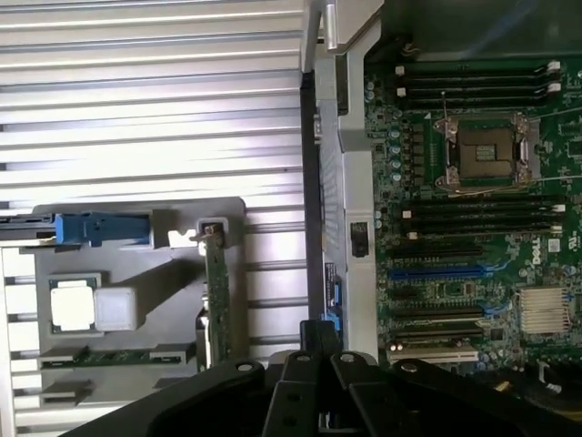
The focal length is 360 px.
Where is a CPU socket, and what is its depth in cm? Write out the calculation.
Location: (487, 147)
Opposite edges: (443, 154), (532, 150)
Apparent size = sqrt((532 - 443)^2 + (154 - 150)^2) = 89 px
Actual size: about 8.6 cm
Distance from the camera = focal length * actual size / apparent size = 360 * 8.6 / 89 = 34.8 cm
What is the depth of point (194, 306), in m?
0.369
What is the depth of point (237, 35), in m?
0.367
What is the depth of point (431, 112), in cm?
35.0
